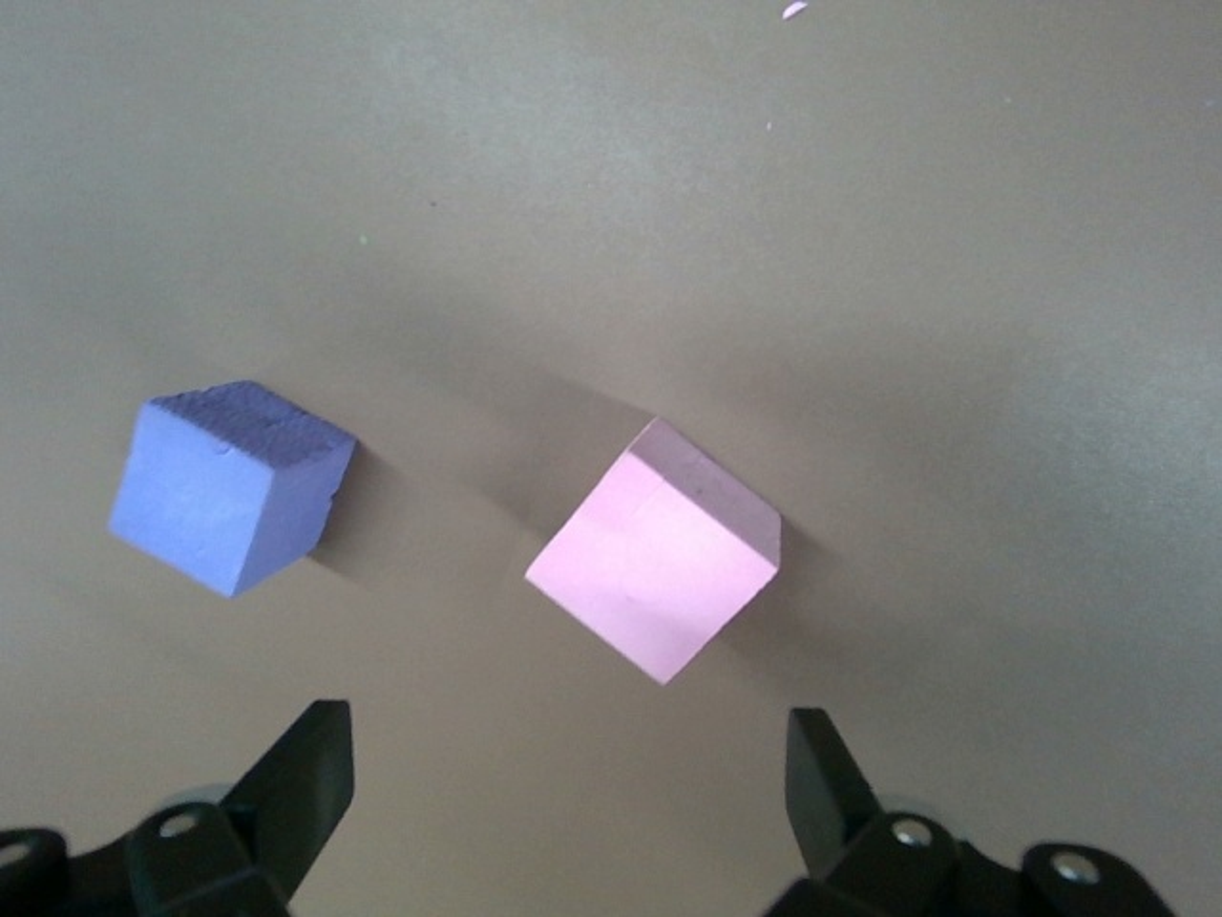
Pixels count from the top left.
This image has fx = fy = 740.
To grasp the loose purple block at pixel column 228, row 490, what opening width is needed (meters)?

0.085 meters.

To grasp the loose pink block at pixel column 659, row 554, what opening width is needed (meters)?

0.063 meters.

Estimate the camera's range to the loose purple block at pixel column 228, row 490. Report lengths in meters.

0.276 meters.

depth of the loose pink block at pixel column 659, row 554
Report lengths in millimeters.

246 millimeters.

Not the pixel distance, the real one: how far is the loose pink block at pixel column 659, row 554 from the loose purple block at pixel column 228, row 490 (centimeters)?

16.4 centimeters.

